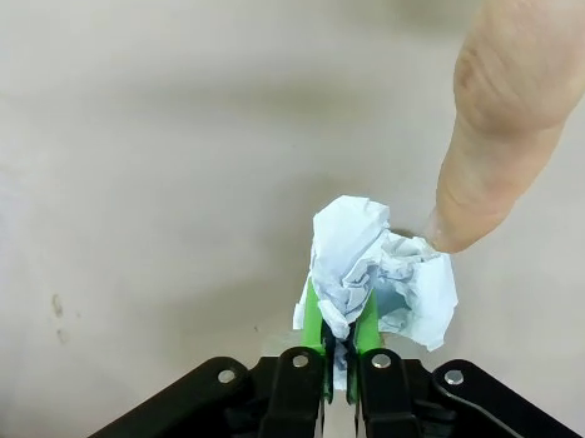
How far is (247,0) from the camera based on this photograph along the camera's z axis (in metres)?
0.16

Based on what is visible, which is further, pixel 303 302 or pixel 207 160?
pixel 207 160

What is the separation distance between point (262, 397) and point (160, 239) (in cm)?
8.7

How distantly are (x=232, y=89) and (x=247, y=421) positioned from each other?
0.12m

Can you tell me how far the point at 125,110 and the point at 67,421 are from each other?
14.3 cm

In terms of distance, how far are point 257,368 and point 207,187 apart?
7.8 centimetres

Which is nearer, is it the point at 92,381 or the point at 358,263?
the point at 358,263

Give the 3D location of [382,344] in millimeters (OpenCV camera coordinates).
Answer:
(25, 36, 124)

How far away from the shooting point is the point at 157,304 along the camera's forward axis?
0.566 ft

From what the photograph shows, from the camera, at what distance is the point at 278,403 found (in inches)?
3.72

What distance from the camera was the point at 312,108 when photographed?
16.4 cm

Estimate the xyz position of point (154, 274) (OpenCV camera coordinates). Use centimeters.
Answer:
(-5.4, 2.2, 17.1)

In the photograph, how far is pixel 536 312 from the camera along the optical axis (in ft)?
0.56

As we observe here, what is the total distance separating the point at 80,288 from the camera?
173 mm

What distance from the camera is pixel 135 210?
16.9 centimetres

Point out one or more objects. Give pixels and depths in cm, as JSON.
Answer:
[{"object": "crumpled white paper ball", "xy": [367, 278], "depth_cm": 14.2}]

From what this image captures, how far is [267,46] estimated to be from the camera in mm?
162
